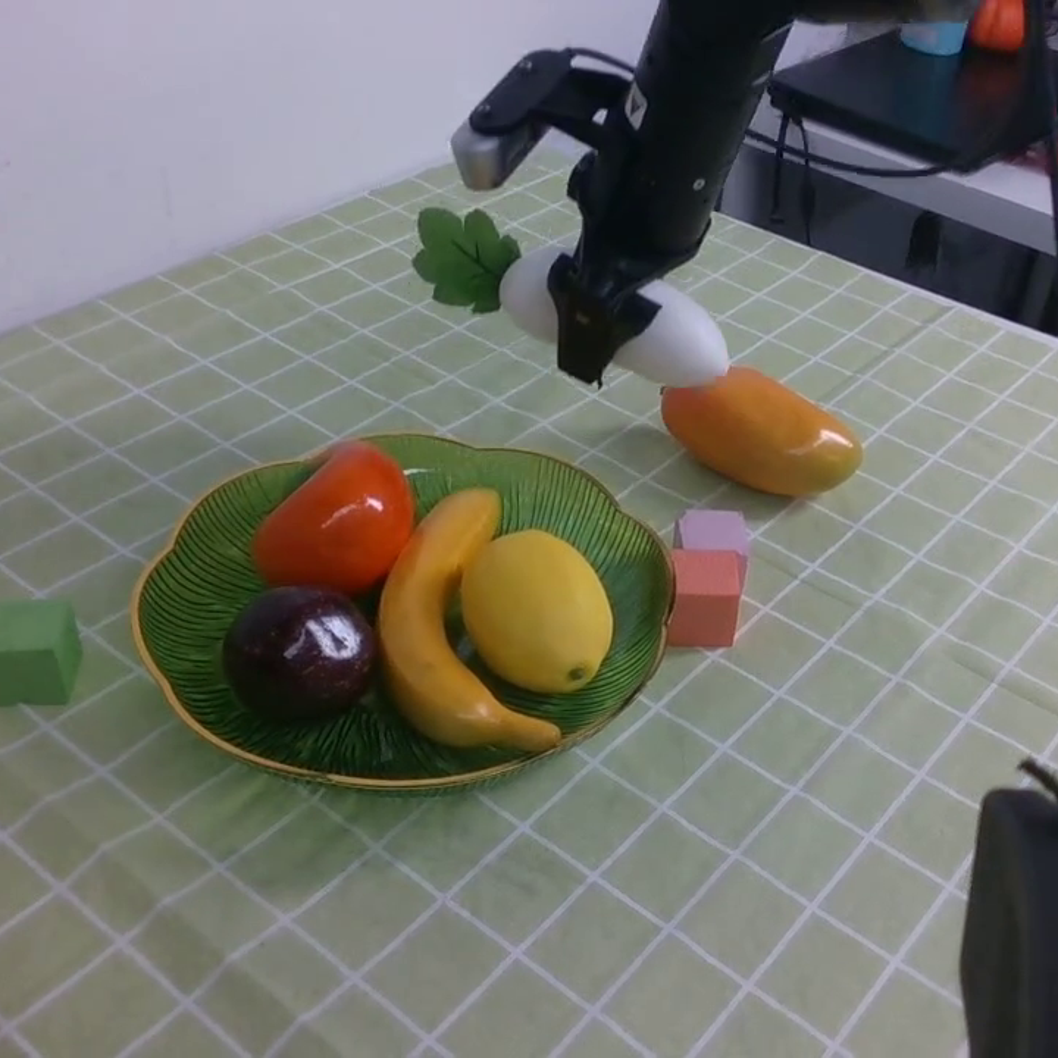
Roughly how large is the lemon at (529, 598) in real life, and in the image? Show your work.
Physical size ≈ 7.9 cm
Opposite edges: (497, 538), (577, 688)
Size in pixels = √((577 - 497)² + (688 - 538)²) = 170 px
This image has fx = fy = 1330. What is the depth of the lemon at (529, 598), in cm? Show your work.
Depth = focal length × physical size / size in pixels = 1330 × 7.9 / 170 = 61.8 cm
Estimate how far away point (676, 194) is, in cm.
59.3
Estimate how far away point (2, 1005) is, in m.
0.487
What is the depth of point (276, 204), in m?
0.970
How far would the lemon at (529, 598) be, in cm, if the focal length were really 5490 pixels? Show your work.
Depth = focal length × physical size / size in pixels = 5490 × 7.9 / 170 = 255.1 cm
